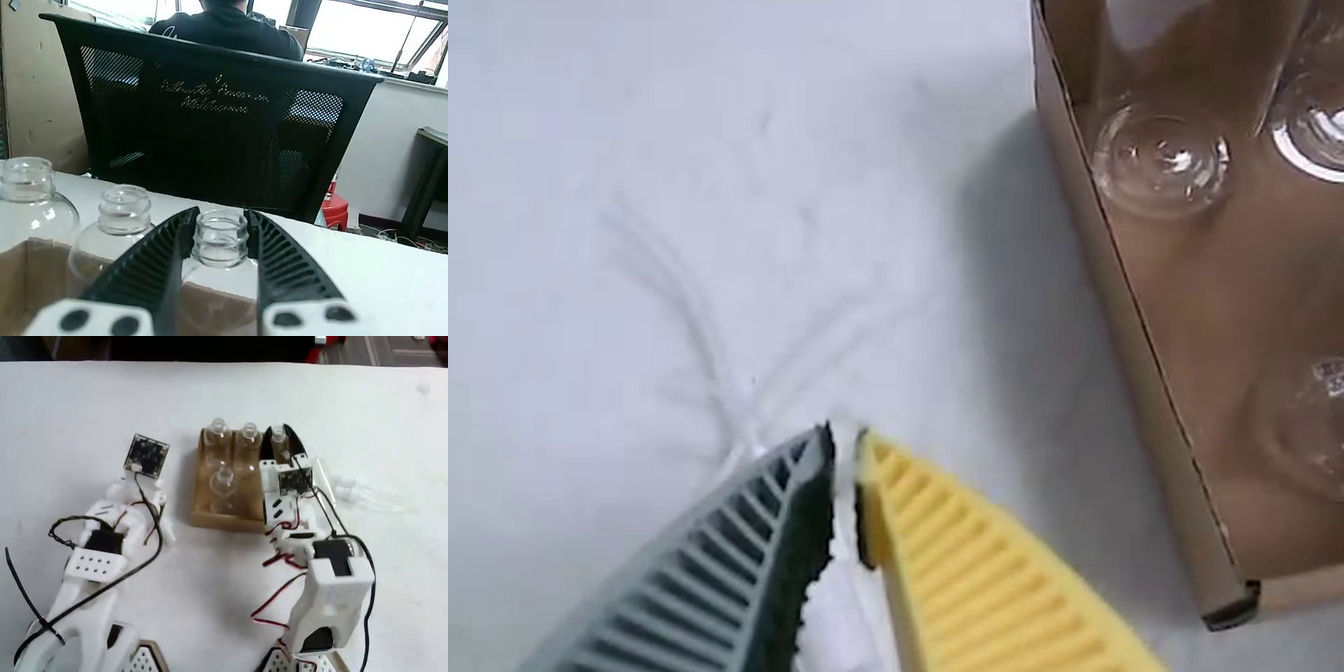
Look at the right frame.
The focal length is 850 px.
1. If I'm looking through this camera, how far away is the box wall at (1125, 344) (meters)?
0.207
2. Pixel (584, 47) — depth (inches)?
12.1
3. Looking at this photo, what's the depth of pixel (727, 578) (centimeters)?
10.2
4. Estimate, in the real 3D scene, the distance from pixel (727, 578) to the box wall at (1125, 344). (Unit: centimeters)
13.2
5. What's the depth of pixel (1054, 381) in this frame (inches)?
8.9
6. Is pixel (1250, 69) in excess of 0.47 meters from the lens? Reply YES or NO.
NO.
